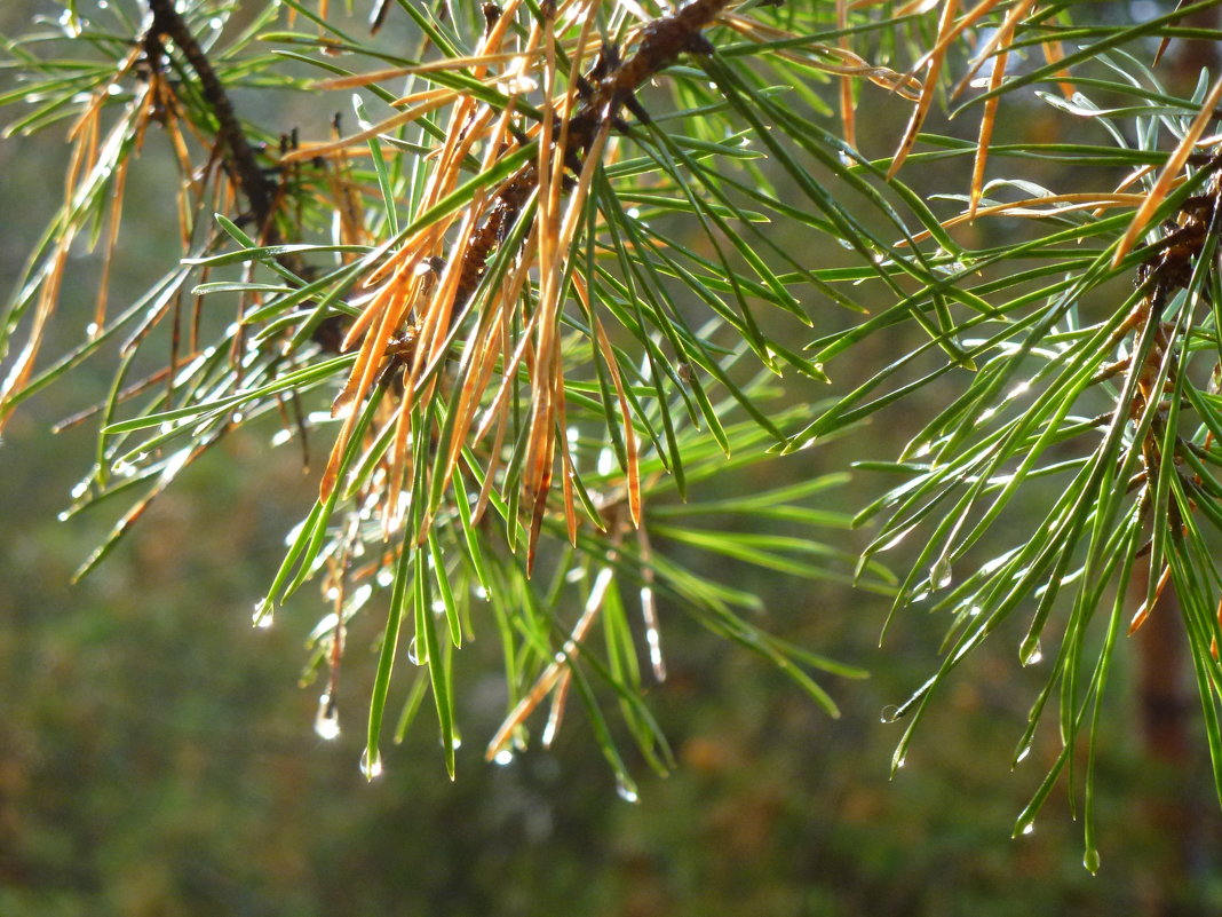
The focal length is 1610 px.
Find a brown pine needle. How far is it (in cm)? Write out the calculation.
Location: (988, 127)
Edge pixels: (970, 218), (1007, 34)
Size in the image = sqrt((1007 - 970)**2 + (218 - 34)**2) = 188 px
Real size ~ 3.3 cm
Distance = focal length * real size / size in the image = 1610 * 3.3 / 188 = 28.3 cm
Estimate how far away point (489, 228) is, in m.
0.300
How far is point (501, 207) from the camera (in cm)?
30.0
